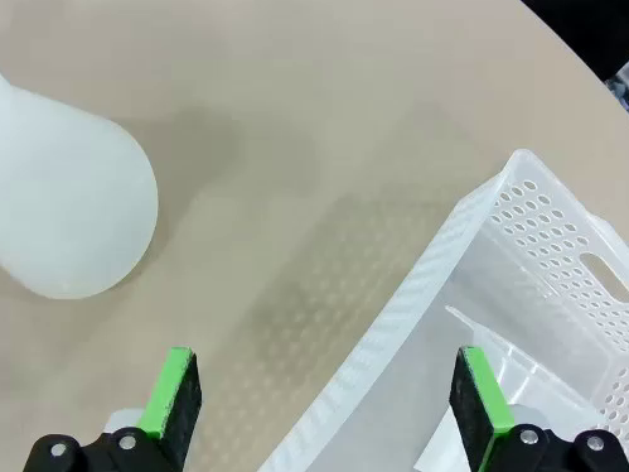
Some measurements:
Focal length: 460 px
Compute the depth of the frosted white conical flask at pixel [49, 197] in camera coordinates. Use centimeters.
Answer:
Around 14.3 cm
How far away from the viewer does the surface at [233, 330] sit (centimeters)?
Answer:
Around 25.5 cm
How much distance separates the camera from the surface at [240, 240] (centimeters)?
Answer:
Around 26.1 cm
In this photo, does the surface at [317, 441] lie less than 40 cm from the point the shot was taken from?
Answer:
Yes
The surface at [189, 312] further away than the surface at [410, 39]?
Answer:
No
